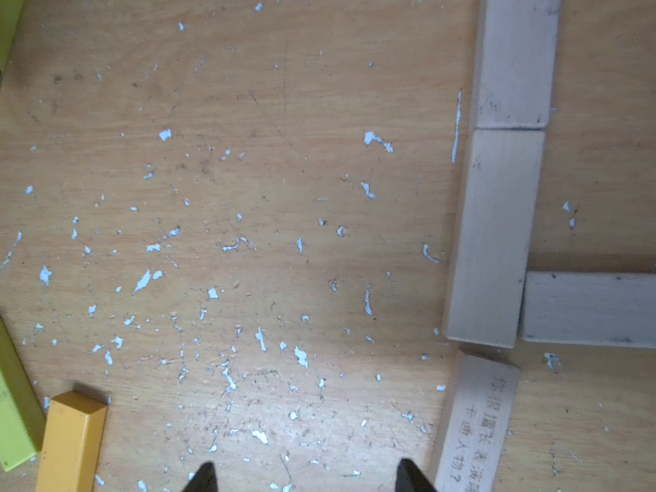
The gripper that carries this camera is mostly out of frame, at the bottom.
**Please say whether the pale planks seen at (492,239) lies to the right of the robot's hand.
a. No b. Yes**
b. Yes

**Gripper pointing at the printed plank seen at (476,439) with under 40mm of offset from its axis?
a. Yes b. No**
b. No

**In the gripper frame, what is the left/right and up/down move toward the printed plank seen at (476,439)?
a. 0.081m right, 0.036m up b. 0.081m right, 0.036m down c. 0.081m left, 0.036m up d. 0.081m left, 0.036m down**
b. 0.081m right, 0.036m down

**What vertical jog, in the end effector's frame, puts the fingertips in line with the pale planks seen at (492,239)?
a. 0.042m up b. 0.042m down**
a. 0.042m up

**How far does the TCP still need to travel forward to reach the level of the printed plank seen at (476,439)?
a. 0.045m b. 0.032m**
a. 0.045m

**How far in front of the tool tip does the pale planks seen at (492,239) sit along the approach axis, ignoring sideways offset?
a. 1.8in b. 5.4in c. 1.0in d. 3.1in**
d. 3.1in

